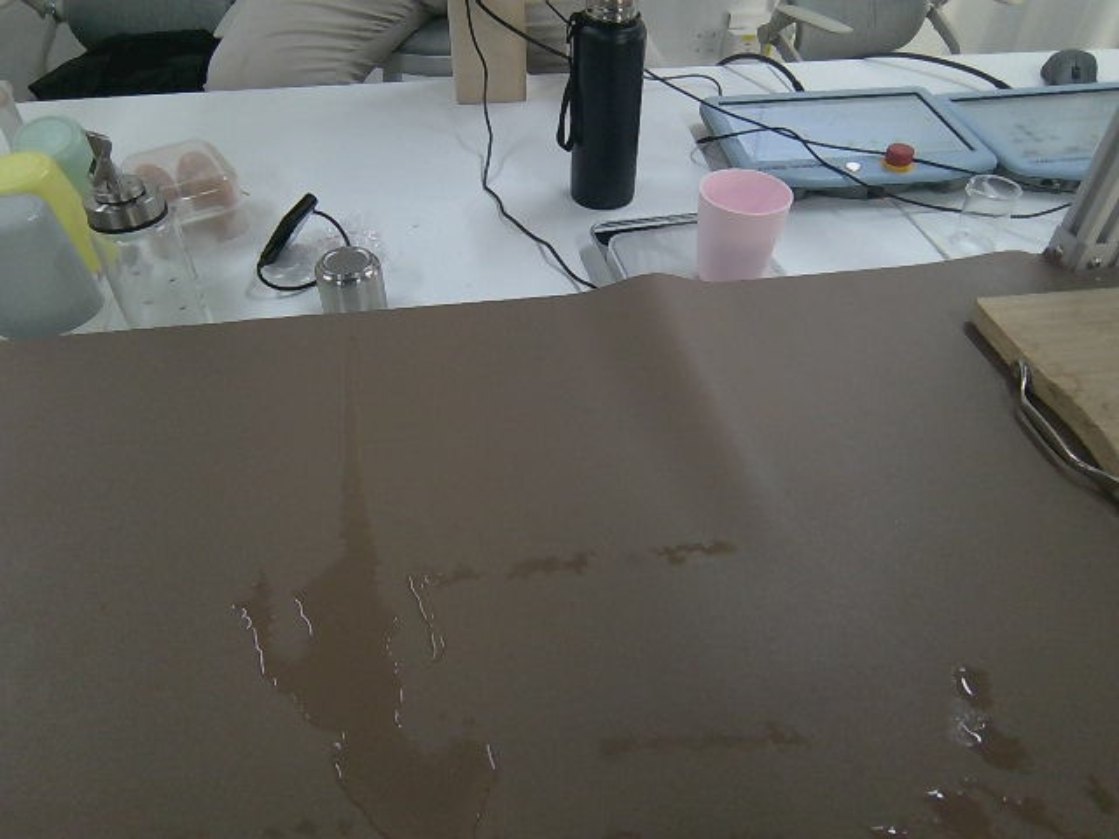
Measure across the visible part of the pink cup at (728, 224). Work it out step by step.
Physical size ≈ 6.8 cm
Edge pixels: (698, 224), (784, 224)
Size in the image = 784 - 698 = 86 px
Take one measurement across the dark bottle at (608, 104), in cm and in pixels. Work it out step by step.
Physical size ≈ 8.0 cm
Edge pixels: (563, 100), (641, 107)
Size in the image = sqrt((641 - 563)^2 + (107 - 100)^2) = 78 px
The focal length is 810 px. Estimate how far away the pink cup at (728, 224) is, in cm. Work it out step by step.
Distance = focal length * physical size / size in the image = 810 * 6.8 / 86 = 64.0 cm
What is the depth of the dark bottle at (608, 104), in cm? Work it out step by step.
Distance = focal length * physical size / size in the image = 810 * 8.0 / 78 = 83.1 cm
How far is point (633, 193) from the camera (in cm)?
89.6
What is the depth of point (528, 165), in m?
0.960
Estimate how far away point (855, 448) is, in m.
0.478
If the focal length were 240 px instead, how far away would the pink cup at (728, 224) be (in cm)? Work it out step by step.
Distance = focal length * physical size / size in the image = 240 * 6.8 / 86 = 19.0 cm
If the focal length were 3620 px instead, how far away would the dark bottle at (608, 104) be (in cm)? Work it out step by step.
Distance = focal length * physical size / size in the image = 3620 * 8.0 / 78 = 371.3 cm
